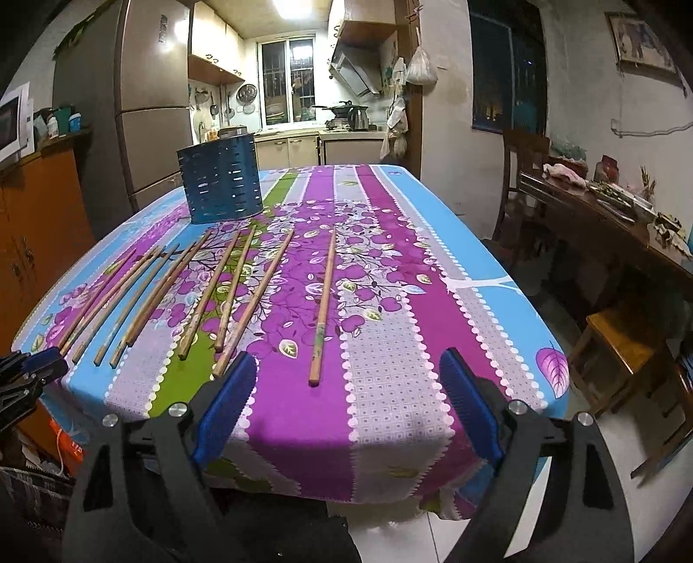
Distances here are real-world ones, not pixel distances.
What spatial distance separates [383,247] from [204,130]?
304.9 centimetres

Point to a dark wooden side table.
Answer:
(607, 225)

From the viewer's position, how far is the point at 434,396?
5.97 inches

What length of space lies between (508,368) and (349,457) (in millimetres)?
127

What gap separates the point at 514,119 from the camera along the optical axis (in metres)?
1.386

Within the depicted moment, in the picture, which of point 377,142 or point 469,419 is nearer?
point 469,419

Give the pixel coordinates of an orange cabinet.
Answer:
[39, 217]

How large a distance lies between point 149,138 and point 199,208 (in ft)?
2.759

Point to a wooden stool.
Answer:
[624, 347]

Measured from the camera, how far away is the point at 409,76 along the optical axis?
1.113 meters

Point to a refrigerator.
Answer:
[147, 108]

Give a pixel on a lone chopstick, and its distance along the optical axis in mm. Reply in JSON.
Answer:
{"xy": [323, 308], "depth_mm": 217}

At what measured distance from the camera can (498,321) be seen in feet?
0.663

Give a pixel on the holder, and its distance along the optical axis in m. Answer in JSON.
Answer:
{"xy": [221, 184], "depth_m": 0.375}

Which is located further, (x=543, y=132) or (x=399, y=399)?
(x=543, y=132)

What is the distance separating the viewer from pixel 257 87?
261.9cm

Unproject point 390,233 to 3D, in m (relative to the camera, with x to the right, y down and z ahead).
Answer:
(0.055, -0.069, 0.342)

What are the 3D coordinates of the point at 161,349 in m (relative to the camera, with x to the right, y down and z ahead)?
(-0.161, 0.054, 0.183)

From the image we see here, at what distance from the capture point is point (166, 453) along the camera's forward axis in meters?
0.048

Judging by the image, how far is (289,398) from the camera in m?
0.154

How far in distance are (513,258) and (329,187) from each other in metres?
1.499

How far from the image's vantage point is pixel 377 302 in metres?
0.229

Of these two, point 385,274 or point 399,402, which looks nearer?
point 399,402
